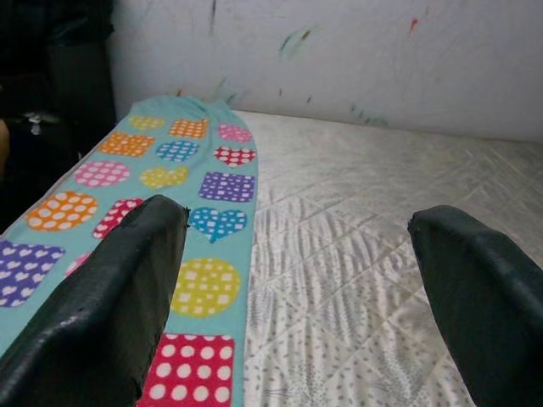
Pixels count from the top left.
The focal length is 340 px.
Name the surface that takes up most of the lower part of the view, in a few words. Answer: A pale, quilted, mattress-like surface
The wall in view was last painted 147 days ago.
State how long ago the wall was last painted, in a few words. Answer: 147 days ago
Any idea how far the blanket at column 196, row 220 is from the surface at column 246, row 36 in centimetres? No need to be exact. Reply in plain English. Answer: I get 83 cm.
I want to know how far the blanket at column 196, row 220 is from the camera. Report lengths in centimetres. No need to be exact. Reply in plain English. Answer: About 74 cm from the camera.
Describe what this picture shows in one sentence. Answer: Two black gripper fingers reach over a pale quilted surface partly covered by a teal cloth with colorful dotted shapes, with a marked white wall behind.
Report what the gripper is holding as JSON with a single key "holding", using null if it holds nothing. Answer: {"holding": null}
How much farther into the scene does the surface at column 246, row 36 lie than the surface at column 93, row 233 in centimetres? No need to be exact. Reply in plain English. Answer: Depth difference is 58 cm.
